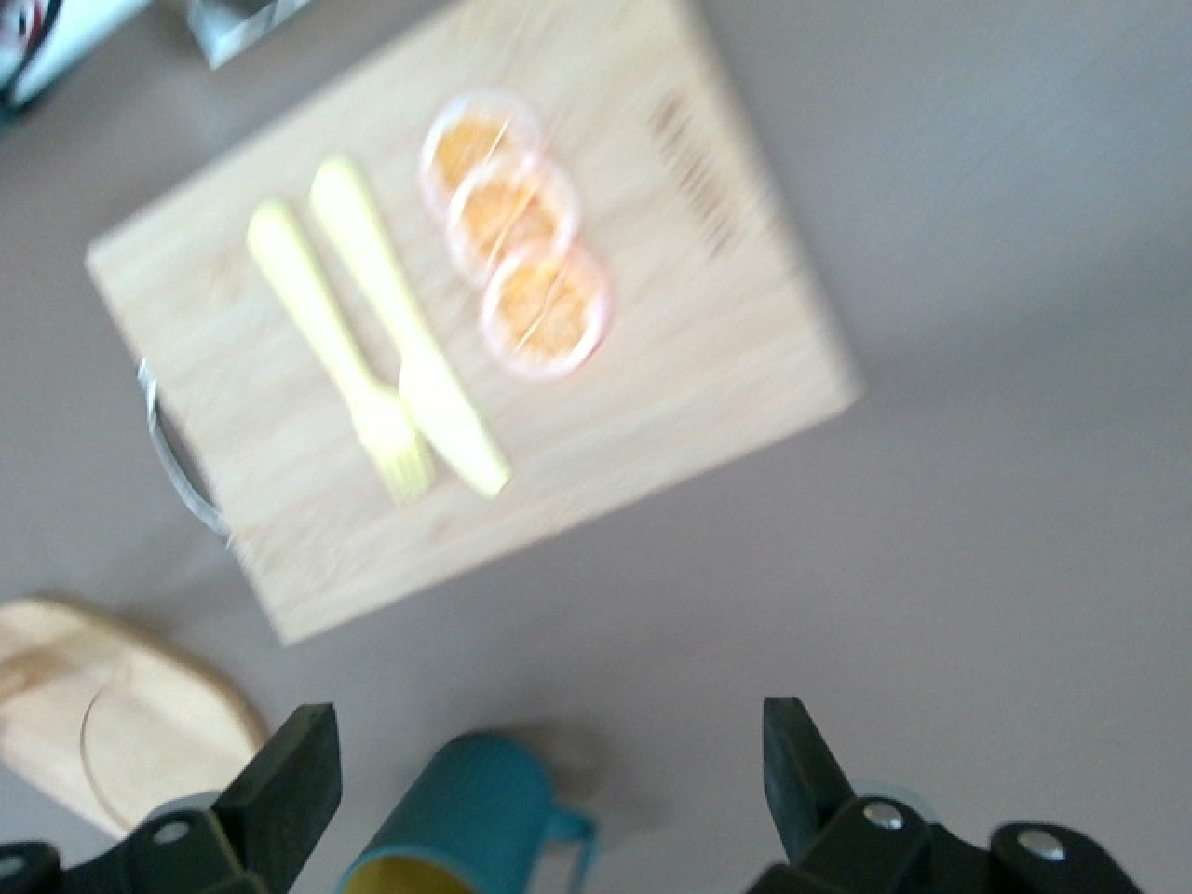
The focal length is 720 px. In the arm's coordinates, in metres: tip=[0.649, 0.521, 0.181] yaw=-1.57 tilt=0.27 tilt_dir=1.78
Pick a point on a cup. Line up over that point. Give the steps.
Cup: at (457, 831)
Where the gripper would land: (677, 507)
Error right in the picture ≈ -0.088 m
Error up in the picture ≈ -0.139 m
Picture right, in the arm's axes = (cos(yaw), sin(yaw)) = (cos(-1.57), sin(-1.57)) = (0.001, -1.000)
Picture up, in the arm's axes = (-sin(yaw), cos(yaw)) = (1.000, 0.001)
Move = error right × picture right + error up × picture up = -0.088 × (0.001, -1.000) + (-0.139) × (1.000, 0.001) = (-0.139, 0.088) m
Goal = tip + move = (0.649, 0.521) + (-0.139, 0.088) = (0.510, 0.609) m
Distance to move = √((-0.139)² + 0.088²) = 0.165 m
Already lined up (within 0.02 m)? 0.165 ≥ 0.02, so no
